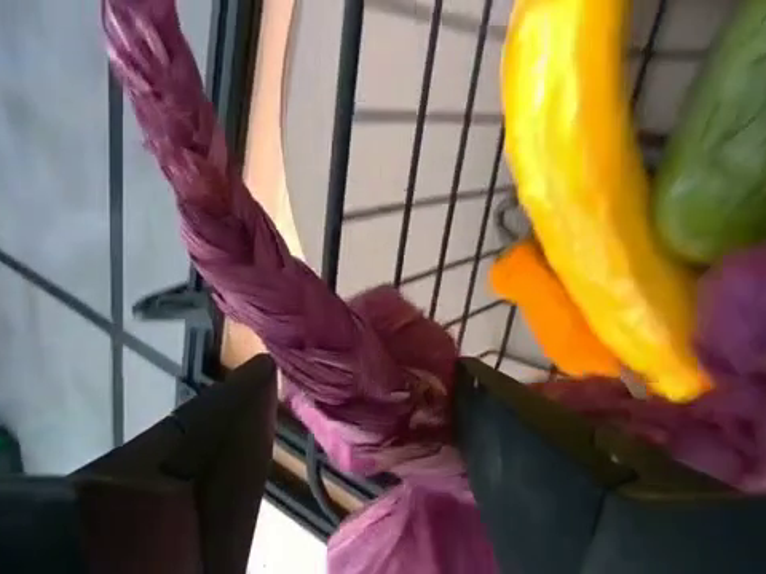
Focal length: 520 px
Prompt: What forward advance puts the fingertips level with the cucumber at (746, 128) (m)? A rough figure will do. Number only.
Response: 0.06

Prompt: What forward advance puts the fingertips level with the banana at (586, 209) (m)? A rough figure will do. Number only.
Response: 0.08

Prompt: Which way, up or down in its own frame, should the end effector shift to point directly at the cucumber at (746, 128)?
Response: up

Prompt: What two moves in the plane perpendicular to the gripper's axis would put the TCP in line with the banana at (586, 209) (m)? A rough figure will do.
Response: right 0.08; up 0.02

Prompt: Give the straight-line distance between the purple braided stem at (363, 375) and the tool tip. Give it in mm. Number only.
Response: 3

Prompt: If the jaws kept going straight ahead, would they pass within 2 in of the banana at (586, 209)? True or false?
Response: False.

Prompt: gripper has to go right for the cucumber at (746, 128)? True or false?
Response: True.

